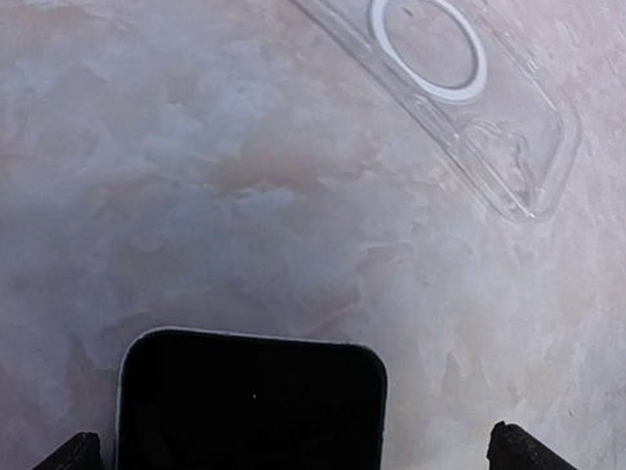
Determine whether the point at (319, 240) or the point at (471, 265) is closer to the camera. the point at (319, 240)
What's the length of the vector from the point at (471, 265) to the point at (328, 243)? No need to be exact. about 2 in
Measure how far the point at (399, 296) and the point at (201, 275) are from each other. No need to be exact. about 2 in
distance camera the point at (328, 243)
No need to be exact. about 5 in
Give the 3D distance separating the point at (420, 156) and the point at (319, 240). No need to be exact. about 2 in
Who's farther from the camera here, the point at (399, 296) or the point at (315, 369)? the point at (399, 296)
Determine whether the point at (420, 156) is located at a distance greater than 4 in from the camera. yes
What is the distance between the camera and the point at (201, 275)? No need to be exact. about 4 in
